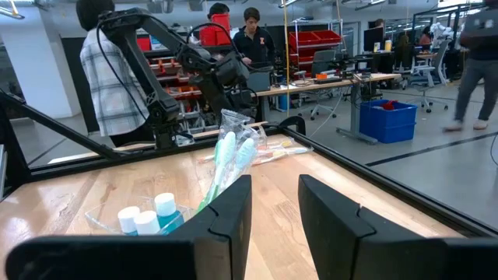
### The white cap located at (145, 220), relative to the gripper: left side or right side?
left

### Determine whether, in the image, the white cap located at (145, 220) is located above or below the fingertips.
below

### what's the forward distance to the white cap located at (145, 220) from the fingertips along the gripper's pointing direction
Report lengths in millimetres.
roughly 112 millimetres

